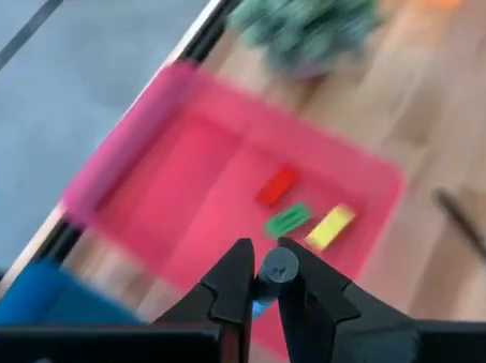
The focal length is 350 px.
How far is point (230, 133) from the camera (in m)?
0.395
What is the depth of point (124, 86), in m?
1.488
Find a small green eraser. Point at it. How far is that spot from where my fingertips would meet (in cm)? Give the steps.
Where the fingertips would meet: pixel (269, 256), depth ≈ 11.0 cm
Small green eraser: pixel (295, 215), depth ≈ 35.2 cm
Forward = object depth - fingertip depth = 35.2 - 11.0 = 24.2 cm
Right of the fingertips ≈ 4.9 cm
Down from the fingertips ≈ 0.1 cm
Distance = √(forward² + right² + down²) = √(24.2² + 4.9² + 0.1²) = 24.7 cm
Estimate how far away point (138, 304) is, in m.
0.340
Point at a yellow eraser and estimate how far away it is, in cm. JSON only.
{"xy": [338, 218], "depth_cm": 34.7}
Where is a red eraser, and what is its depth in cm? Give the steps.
Location: (279, 185)
Opposite edges: (260, 203), (295, 168)
Apparent size = √((295 - 260)² + (203 - 168)²) = 49 px
True size ≈ 5.3 cm
Depth = focal length × true size / apparent size = 350 × 5.3 / 49 = 37.9 cm
